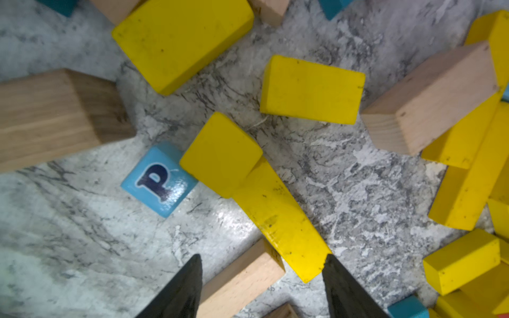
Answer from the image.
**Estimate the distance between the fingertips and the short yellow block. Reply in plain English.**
Straight-line range from the fingertips to the short yellow block: 0.058 m.

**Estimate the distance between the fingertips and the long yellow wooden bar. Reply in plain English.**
Straight-line range from the fingertips to the long yellow wooden bar: 0.026 m.

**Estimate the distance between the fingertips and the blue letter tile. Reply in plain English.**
Straight-line range from the fingertips to the blue letter tile: 0.067 m.

